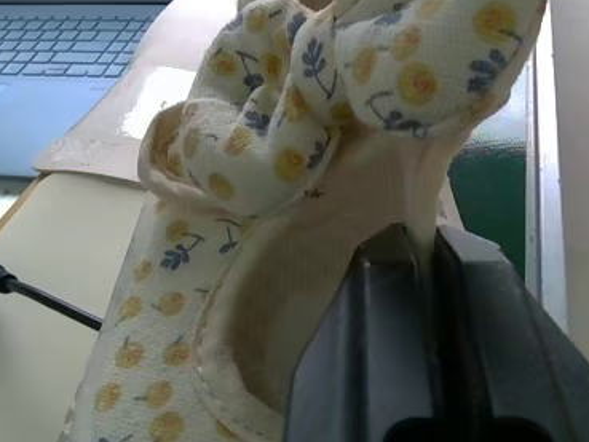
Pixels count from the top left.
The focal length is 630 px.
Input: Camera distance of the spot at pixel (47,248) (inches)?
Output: 9.6
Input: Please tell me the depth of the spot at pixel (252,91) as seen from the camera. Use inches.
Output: 4.9
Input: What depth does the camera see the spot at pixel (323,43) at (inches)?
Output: 3.6
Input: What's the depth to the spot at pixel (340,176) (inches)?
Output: 4.3
